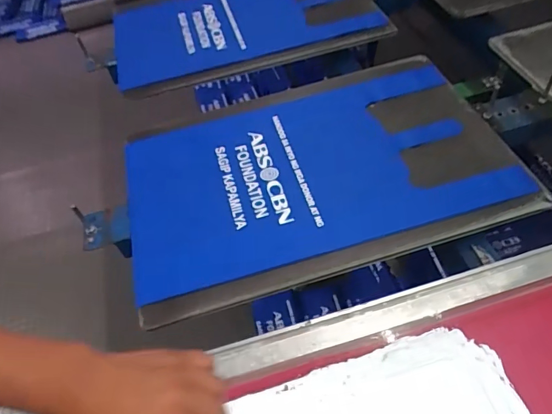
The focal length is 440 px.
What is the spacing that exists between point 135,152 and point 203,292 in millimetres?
303

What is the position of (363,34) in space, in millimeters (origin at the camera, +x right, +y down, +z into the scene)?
(180, -355, 904)

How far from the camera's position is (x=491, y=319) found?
0.530 meters

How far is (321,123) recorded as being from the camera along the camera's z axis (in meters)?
0.749

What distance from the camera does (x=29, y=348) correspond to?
343 millimetres

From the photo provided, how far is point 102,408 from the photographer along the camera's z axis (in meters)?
0.330

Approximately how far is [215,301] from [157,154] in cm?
31.1

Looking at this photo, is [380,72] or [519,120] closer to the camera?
[519,120]

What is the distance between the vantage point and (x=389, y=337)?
51.9cm

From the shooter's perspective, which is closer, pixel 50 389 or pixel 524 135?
pixel 50 389

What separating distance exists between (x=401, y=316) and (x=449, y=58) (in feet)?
2.334

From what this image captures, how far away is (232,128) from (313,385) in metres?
0.458

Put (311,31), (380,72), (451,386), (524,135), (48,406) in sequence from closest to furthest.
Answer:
1. (48,406)
2. (451,386)
3. (524,135)
4. (380,72)
5. (311,31)

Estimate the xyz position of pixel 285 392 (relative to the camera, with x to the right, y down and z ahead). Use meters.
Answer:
(0.011, 0.212, 0.497)

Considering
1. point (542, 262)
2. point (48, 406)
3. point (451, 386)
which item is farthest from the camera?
point (542, 262)

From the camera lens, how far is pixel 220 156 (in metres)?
0.750

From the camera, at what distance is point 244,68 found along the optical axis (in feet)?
2.945

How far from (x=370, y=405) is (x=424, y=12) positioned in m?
0.916

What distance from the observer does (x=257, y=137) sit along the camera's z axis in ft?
2.481

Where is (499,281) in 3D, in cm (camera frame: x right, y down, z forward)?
(26.7, 8.9, 52.3)

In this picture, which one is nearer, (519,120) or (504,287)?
(504,287)

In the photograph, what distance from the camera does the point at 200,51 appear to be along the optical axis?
100.2 cm

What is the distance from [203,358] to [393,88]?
60.3 centimetres
